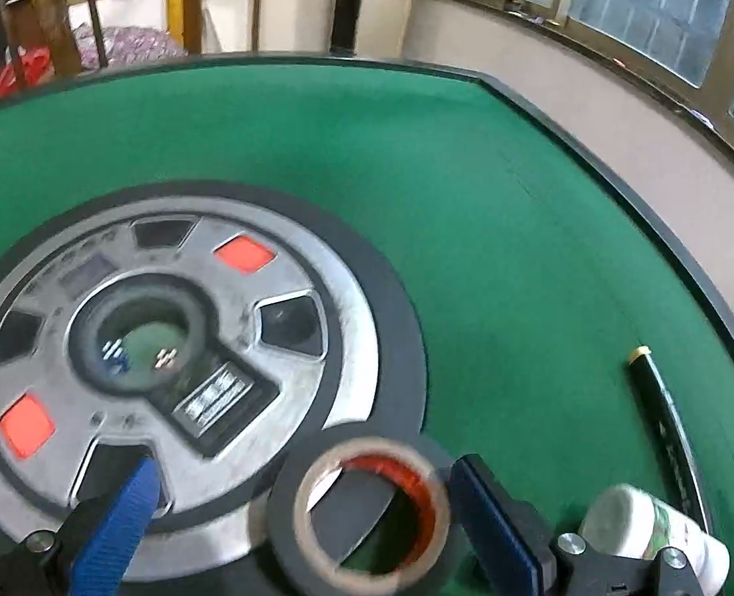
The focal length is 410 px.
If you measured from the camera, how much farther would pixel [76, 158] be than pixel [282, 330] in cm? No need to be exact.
7

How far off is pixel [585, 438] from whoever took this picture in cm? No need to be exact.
16

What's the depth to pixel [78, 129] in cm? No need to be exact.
27

